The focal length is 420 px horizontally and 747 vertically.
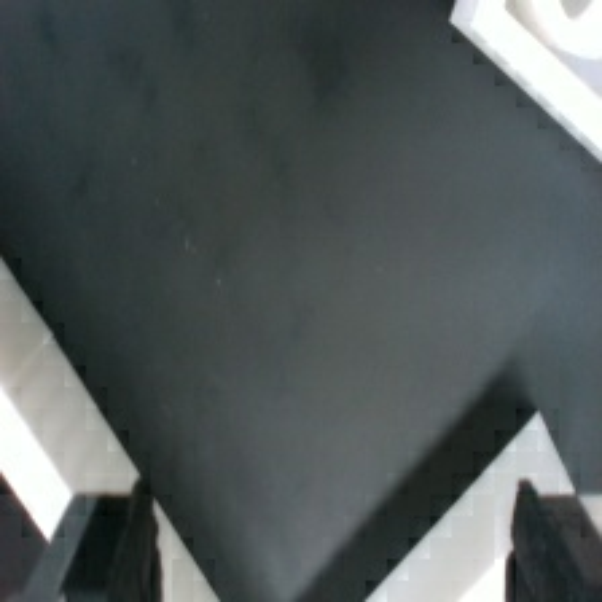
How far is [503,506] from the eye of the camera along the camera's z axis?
0.17m

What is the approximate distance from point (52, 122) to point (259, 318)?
0.09 metres

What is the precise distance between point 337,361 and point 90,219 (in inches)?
4.29

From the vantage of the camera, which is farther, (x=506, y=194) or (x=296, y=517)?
(x=296, y=517)

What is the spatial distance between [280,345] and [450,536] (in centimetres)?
8.6

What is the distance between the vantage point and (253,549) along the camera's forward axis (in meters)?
0.20

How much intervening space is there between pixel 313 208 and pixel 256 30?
1.68 inches

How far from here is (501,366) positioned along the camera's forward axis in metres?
0.17

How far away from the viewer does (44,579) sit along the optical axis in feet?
0.22

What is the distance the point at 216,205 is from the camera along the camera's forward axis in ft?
0.56

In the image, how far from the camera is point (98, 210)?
17.7cm

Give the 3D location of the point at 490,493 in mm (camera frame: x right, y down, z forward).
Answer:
(77, 46, 178)

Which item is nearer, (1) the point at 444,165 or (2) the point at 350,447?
(1) the point at 444,165

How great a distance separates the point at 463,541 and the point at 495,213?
0.250 feet

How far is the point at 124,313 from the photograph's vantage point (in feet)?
0.61

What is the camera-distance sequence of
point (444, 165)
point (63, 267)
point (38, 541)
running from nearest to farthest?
point (444, 165), point (63, 267), point (38, 541)

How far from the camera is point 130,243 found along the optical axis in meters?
0.18

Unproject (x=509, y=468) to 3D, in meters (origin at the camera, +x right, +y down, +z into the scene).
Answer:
(0.084, 0.040, 0.176)

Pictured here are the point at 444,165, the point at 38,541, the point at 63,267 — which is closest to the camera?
the point at 444,165

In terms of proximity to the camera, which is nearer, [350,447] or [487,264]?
[487,264]

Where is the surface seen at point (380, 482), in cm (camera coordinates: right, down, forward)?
(3.4, 4.7, 19.0)

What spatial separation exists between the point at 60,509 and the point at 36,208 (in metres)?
0.07

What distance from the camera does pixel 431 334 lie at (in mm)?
174
